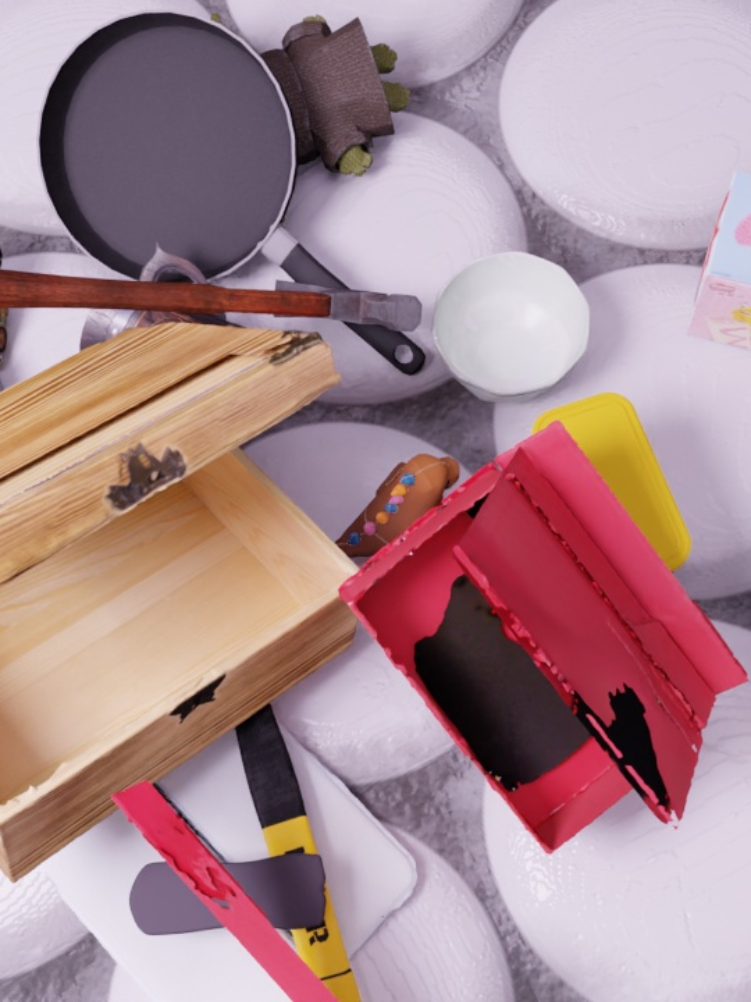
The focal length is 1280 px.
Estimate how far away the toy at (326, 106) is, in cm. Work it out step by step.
Edges: (353, 19), (353, 175)
Real size ~ 12.6 cm
Apparent size = 175 - 19 = 156 px
Depth = focal length * real size / apparent size = 1280 * 12.6 / 156 = 103.4 cm
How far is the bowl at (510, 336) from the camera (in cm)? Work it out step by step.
Edges: (431, 327), (590, 327)
Real size ~ 11.9 cm
Apparent size = 590 - 431 = 159 px
Depth = focal length * real size / apparent size = 1280 * 11.9 / 159 = 95.8 cm
